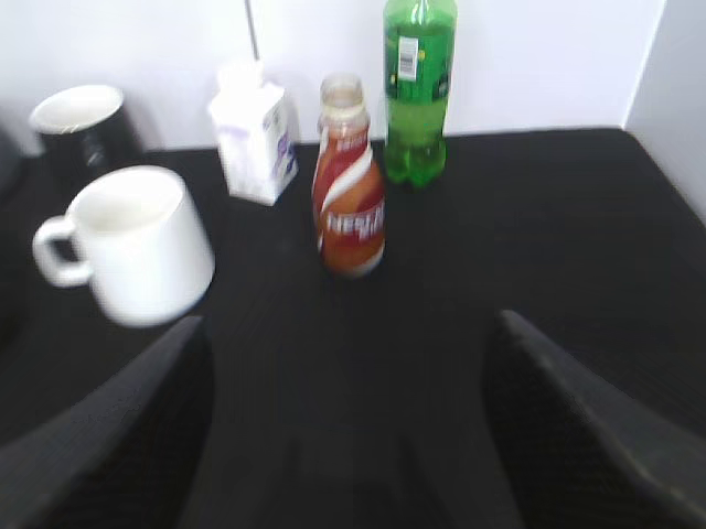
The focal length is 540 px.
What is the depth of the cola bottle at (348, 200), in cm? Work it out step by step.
Physical size ≈ 15.6 cm
Opposite edges: (348, 75), (348, 276)
Apparent size = 276 - 75 = 201 px
Depth = focal length × physical size / apparent size = 540 × 15.6 / 201 = 41.9 cm
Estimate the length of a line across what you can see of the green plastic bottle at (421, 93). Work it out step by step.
Physical size ≈ 5.4 cm
Opposite edges: (386, 93), (448, 93)
Apparent size = 448 - 386 = 62 px
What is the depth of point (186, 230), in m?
0.404
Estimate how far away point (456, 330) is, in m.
0.393
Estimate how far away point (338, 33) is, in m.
0.536
